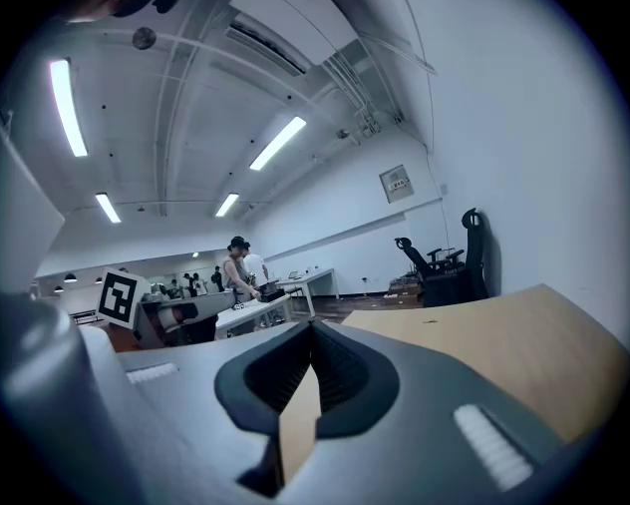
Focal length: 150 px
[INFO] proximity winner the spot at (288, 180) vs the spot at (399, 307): The spot at (399, 307).
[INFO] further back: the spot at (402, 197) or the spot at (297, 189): The spot at (297, 189).
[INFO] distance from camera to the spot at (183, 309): 0.14 metres.
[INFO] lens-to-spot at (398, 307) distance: 2.08 metres.
